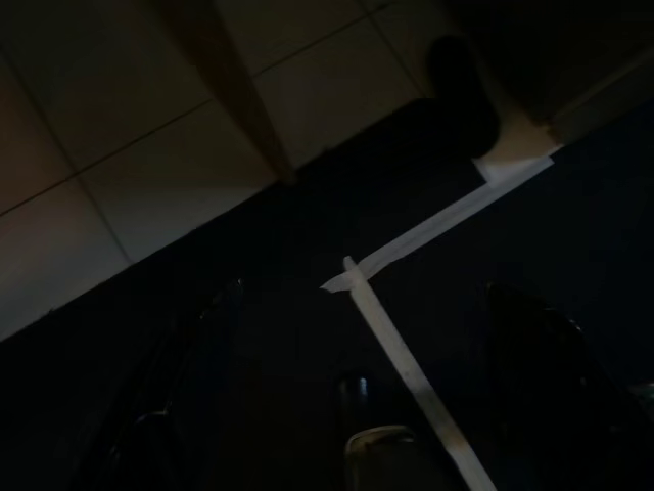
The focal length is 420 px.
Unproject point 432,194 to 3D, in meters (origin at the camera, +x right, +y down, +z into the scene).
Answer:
(0.160, -0.081, 0.650)

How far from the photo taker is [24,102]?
64.3cm

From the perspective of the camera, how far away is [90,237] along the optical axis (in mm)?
623

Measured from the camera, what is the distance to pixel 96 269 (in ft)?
2.024

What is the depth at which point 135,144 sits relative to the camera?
64.4cm

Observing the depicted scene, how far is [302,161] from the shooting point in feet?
2.120

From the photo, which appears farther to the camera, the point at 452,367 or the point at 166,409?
the point at 452,367

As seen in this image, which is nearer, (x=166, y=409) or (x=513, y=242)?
(x=166, y=409)

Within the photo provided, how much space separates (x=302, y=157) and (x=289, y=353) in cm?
30.0

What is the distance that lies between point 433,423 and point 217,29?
573 mm

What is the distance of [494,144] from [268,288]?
1.392 ft

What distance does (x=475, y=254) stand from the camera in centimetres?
64.2

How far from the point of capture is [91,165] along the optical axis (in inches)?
25.08

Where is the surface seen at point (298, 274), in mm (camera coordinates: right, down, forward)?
(-48, 42, 626)

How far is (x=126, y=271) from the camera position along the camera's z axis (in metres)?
0.619

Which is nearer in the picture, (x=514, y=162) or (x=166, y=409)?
(x=166, y=409)

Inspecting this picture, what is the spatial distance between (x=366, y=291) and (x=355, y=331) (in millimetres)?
63

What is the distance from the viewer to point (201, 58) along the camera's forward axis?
33.8 cm

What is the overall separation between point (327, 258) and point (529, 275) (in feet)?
1.039

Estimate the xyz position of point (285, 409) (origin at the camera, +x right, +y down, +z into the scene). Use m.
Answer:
(-0.065, 0.236, 0.600)

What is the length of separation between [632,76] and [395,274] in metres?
0.386
